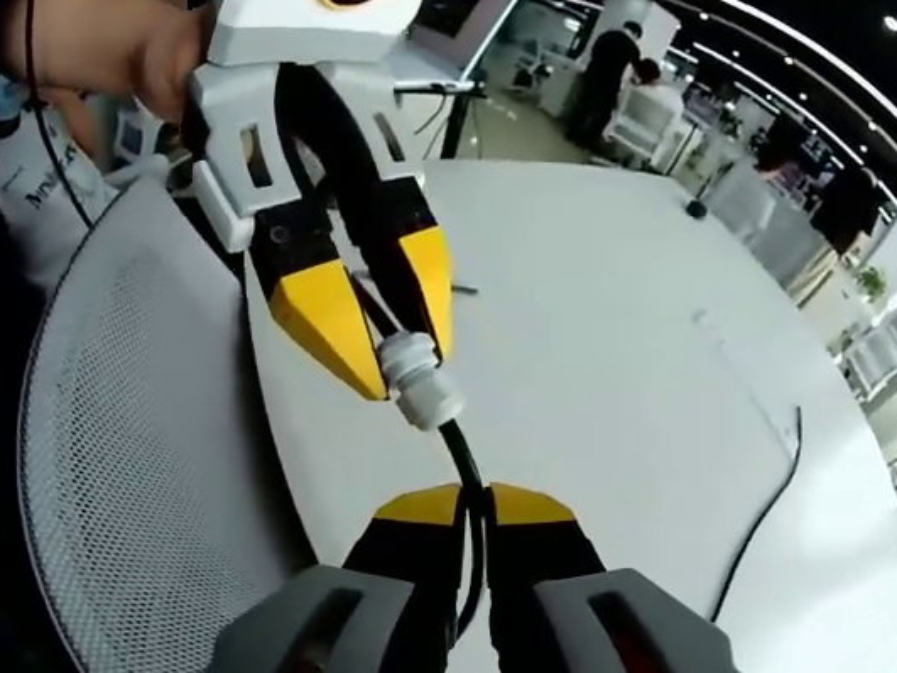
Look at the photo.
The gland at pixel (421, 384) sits 109 mm from the camera.
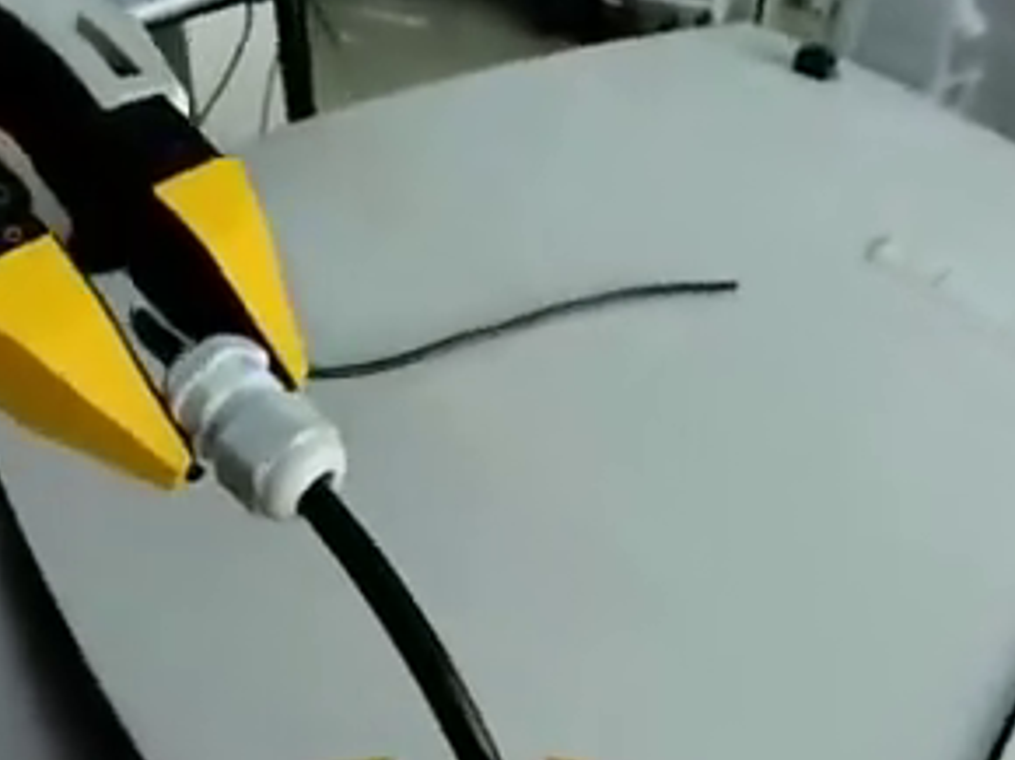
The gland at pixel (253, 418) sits 109 mm from the camera.
